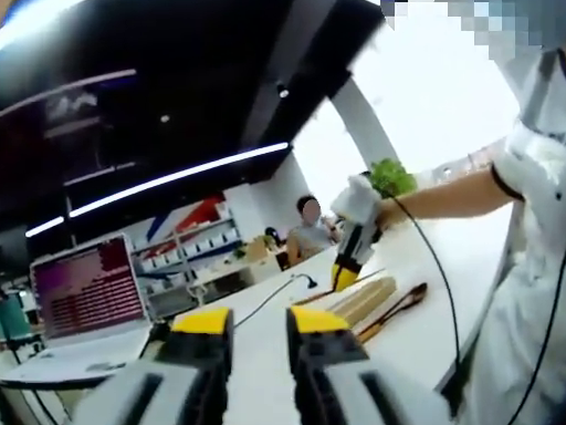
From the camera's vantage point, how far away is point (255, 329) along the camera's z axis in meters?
0.558

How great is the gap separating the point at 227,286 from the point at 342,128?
10.549ft

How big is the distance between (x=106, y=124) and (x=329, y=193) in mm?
4077

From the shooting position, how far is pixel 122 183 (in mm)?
3455

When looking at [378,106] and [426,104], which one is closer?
[426,104]

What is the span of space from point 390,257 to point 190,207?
16.415 feet

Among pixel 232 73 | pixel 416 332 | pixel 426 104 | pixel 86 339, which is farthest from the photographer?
pixel 232 73

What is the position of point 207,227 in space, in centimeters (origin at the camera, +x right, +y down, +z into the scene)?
(-170.2, 34.2, 501.3)

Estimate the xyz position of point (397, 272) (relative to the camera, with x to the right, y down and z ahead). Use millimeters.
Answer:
(304, 158, 542)

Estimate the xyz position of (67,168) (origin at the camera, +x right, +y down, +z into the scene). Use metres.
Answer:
(-0.527, -0.107, 0.377)

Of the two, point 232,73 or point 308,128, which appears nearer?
point 232,73

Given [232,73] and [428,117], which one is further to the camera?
[232,73]

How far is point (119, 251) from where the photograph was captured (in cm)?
45.8

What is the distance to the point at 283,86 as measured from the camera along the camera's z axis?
8.993 feet

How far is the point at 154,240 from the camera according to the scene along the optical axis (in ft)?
15.265

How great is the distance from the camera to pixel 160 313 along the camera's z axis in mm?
4190

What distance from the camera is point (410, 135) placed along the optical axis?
2.490m

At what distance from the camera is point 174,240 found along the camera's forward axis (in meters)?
4.774

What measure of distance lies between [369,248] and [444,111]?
260.6 centimetres

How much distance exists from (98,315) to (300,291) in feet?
2.060

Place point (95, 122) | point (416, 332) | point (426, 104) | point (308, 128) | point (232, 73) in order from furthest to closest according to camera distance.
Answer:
point (308, 128) → point (232, 73) → point (426, 104) → point (95, 122) → point (416, 332)

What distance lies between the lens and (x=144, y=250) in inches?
177.49

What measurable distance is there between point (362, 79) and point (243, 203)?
3658mm
